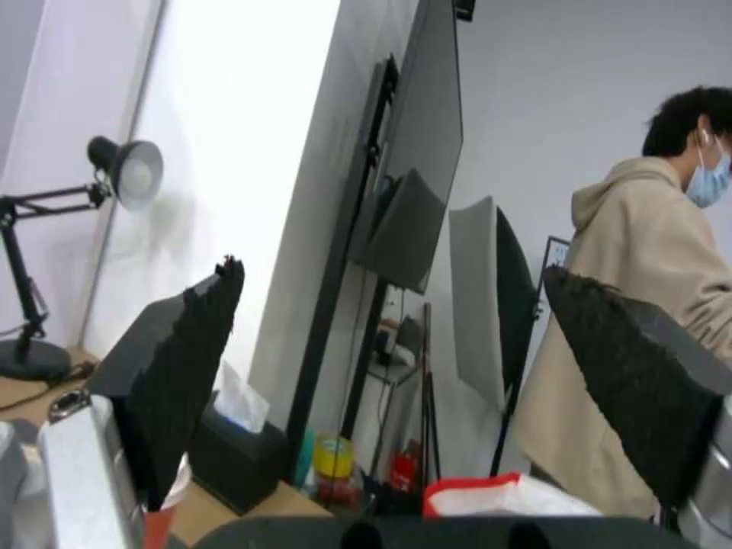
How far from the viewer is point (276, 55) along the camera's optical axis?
863 mm

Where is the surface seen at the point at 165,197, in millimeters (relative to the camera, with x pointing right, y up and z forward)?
(-510, 143, 934)

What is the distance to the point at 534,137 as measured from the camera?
259.0cm

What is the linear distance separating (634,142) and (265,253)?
258.1 centimetres

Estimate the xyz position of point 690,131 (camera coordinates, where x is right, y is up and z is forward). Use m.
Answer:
(0.965, 0.315, 1.089)

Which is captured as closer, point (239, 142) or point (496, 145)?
point (239, 142)

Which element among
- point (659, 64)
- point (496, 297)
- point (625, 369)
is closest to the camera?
point (625, 369)

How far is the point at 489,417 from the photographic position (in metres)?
2.511

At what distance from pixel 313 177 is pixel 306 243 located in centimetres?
12.9

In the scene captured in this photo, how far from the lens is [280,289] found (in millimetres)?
892

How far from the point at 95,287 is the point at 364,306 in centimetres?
82.6

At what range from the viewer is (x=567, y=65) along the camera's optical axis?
2557mm

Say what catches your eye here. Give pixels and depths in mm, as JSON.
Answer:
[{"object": "black tissue box", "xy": [232, 461], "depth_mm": 654}, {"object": "wooden counter", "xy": [17, 387], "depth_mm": 752}]

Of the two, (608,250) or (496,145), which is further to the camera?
(496,145)

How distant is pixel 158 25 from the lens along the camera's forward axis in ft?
3.207

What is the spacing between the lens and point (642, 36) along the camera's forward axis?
95.28 inches

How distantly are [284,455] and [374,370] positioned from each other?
3.561ft

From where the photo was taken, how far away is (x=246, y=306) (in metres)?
0.852
